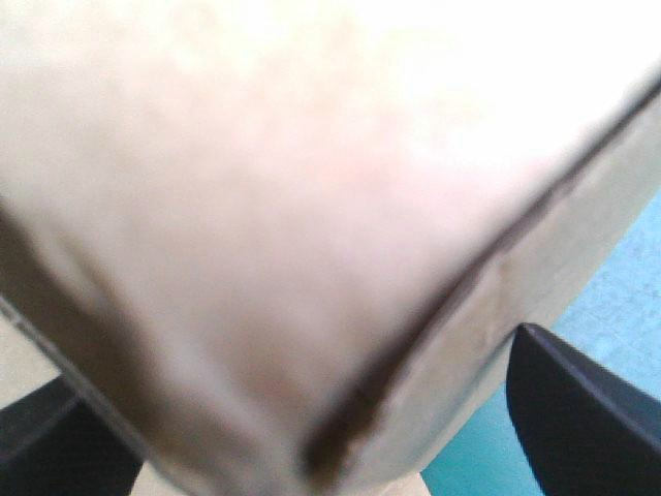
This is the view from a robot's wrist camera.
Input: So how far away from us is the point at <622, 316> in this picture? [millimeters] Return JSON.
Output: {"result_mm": 210}
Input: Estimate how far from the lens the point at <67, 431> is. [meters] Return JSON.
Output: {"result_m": 0.08}
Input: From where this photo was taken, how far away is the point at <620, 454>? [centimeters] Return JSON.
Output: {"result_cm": 8}
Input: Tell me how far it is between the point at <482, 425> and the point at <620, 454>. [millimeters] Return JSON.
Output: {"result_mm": 134}
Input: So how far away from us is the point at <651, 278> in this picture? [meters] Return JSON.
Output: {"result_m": 0.21}
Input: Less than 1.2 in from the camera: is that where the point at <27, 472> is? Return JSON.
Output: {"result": false}
